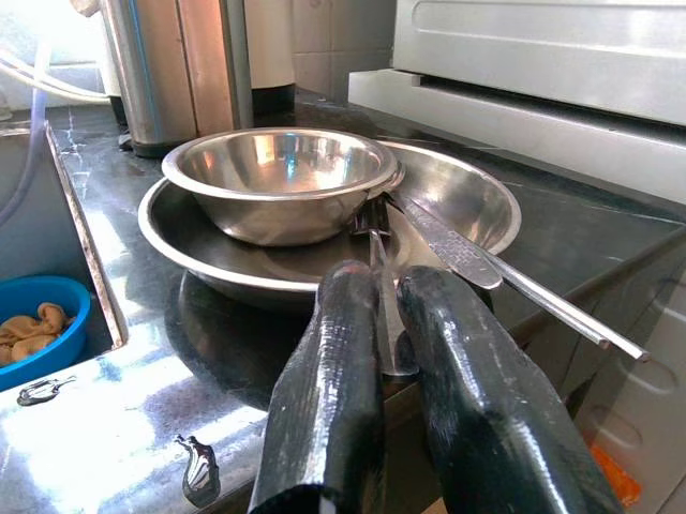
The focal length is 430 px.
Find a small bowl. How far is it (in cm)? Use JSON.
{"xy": [296, 208], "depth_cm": 18.9}
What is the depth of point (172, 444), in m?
0.123
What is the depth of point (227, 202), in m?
0.191
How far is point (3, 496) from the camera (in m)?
0.109
